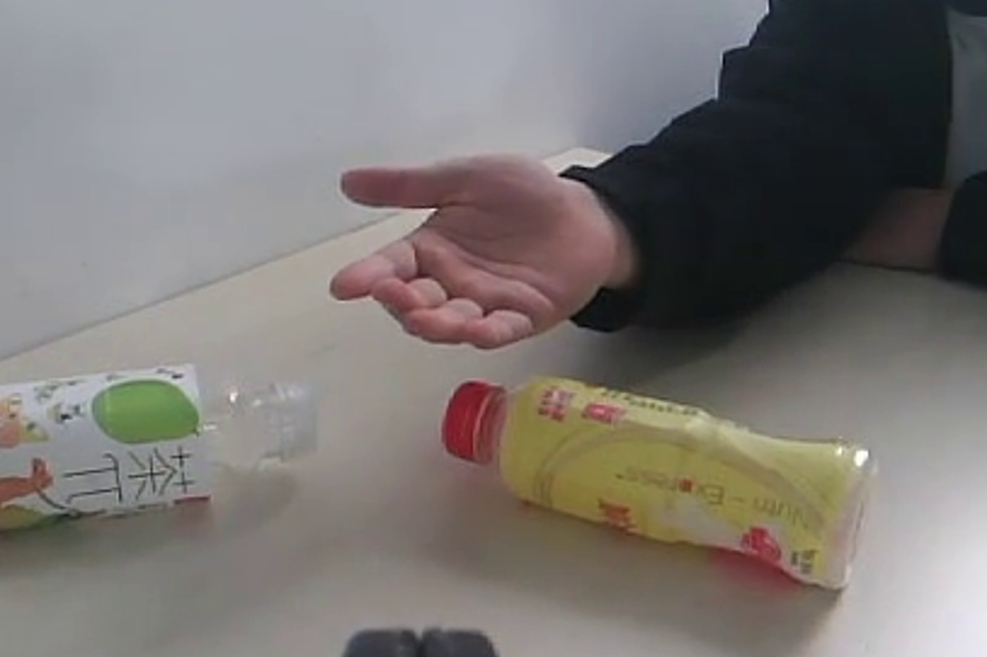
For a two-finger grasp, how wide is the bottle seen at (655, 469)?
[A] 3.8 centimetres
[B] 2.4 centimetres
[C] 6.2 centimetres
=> C
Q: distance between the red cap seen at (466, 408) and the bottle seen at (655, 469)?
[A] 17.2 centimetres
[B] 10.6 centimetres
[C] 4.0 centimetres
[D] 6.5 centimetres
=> B
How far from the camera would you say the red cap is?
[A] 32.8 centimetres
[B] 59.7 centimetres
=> B
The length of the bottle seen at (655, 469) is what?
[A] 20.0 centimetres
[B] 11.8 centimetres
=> A
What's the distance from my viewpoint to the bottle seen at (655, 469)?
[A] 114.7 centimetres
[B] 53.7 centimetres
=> B
